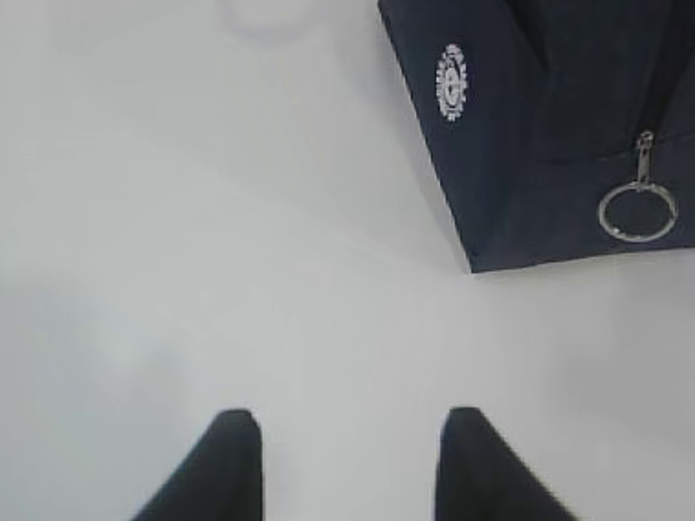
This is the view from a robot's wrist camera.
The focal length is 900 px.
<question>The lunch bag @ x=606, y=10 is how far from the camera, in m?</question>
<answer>0.313 metres</answer>
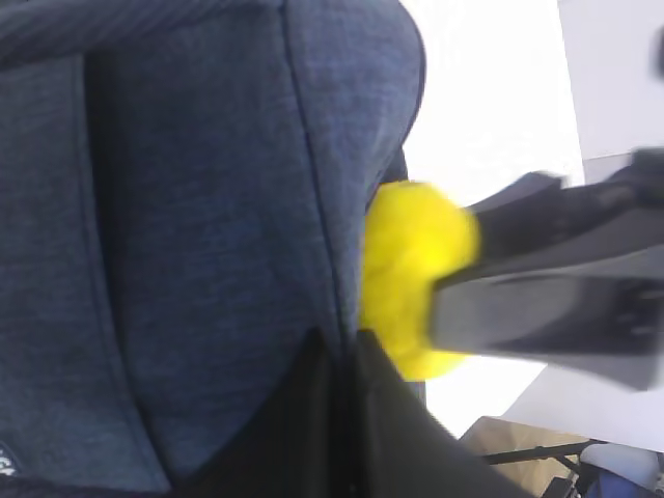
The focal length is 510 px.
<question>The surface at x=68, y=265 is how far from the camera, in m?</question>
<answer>0.108 metres</answer>
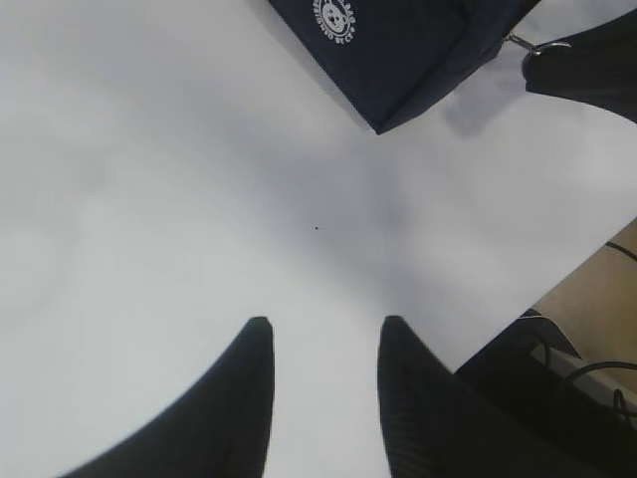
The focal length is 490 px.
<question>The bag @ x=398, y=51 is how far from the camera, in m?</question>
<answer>0.269 metres</answer>
